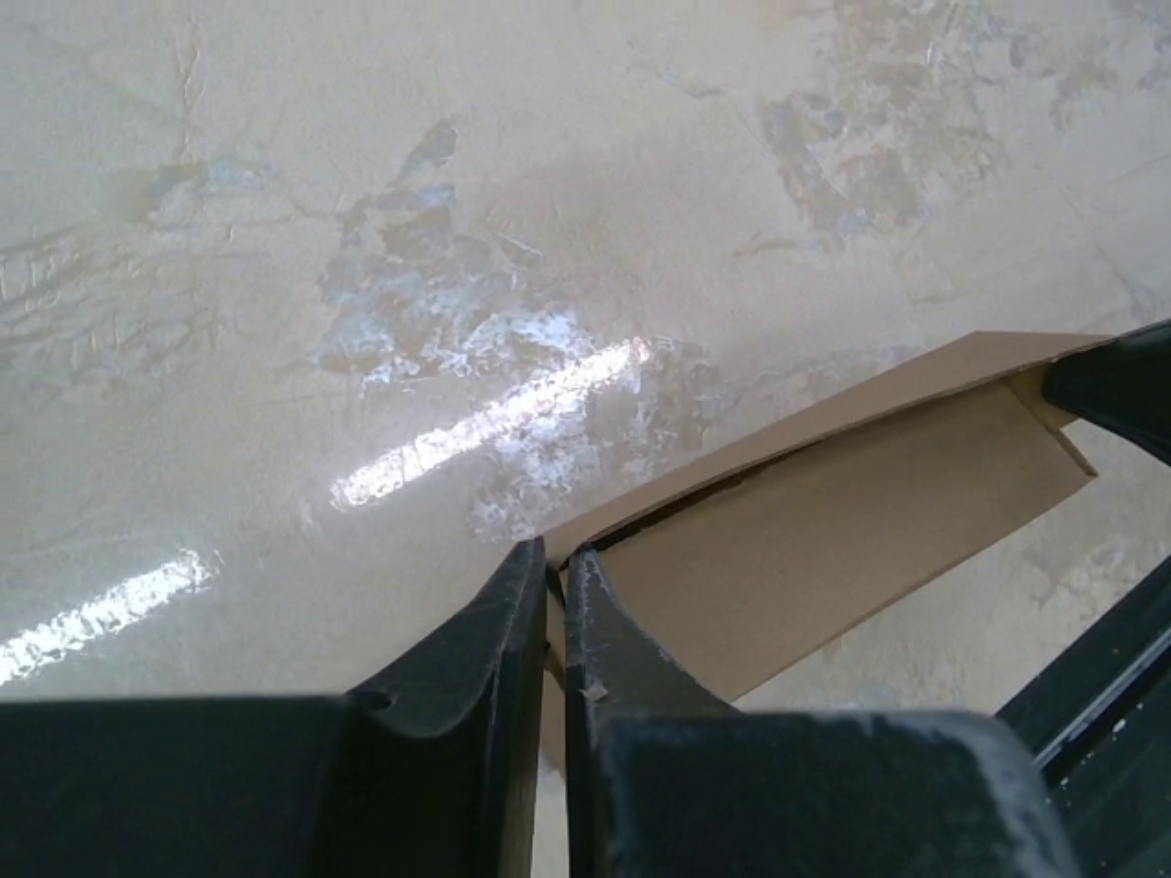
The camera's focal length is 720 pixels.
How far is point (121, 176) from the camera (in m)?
0.25
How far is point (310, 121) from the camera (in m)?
0.28
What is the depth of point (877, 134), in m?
0.36
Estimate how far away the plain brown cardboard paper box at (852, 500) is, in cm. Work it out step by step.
Physical span ≈ 6.2 cm
Opposite edges: (807, 408), (899, 597)
Span in the image = √((899 - 807)² + (597 - 408)²) = 210 px
Depth = focal length × physical span / span in the image = 720 × 6.2 / 210 = 21.3 cm
